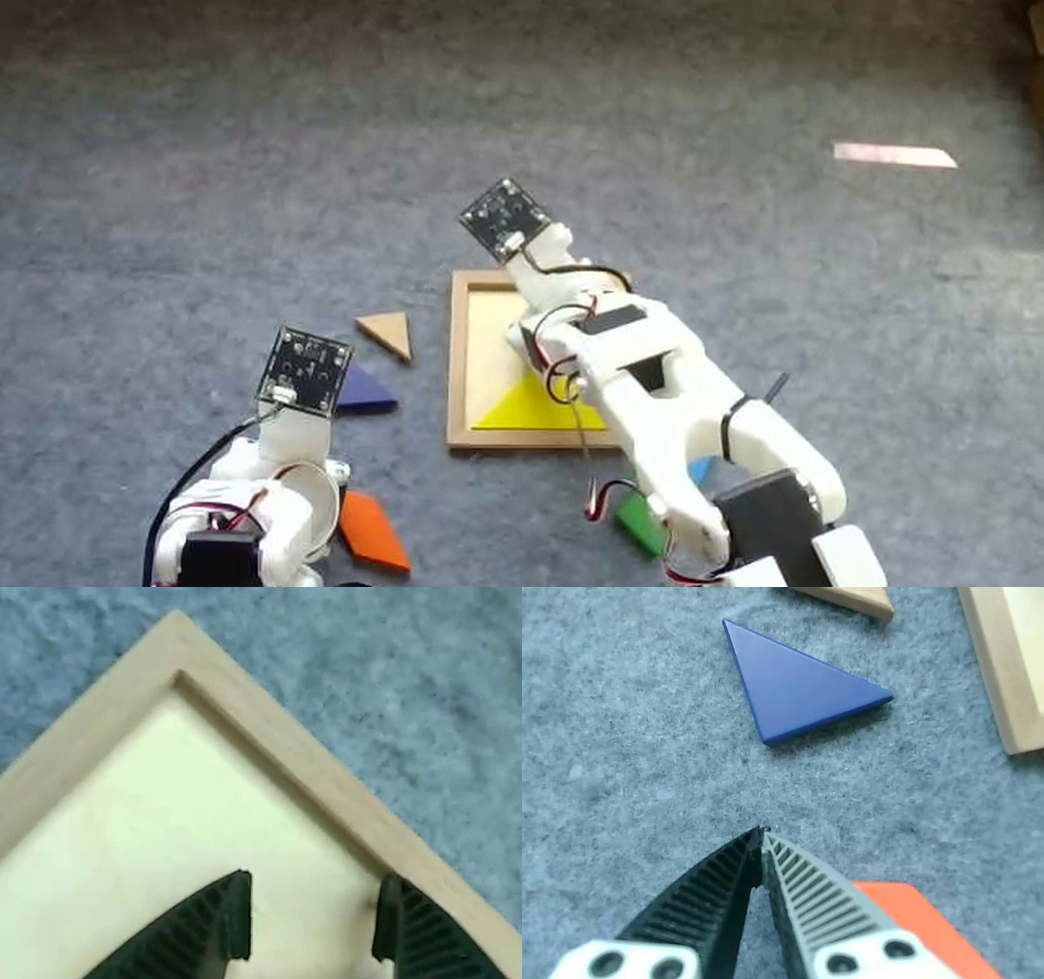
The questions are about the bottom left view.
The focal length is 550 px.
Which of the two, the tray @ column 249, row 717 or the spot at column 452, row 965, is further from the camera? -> The tray @ column 249, row 717
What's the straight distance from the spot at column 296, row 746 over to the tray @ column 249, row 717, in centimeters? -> Around 1.2 cm
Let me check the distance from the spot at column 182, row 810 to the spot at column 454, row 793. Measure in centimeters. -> Around 6.5 cm
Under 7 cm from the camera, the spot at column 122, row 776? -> No
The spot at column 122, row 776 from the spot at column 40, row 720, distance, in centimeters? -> Around 2.1 cm
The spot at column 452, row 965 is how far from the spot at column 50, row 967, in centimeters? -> Around 7.9 cm
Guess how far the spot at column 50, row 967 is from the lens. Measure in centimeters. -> Around 11.5 cm
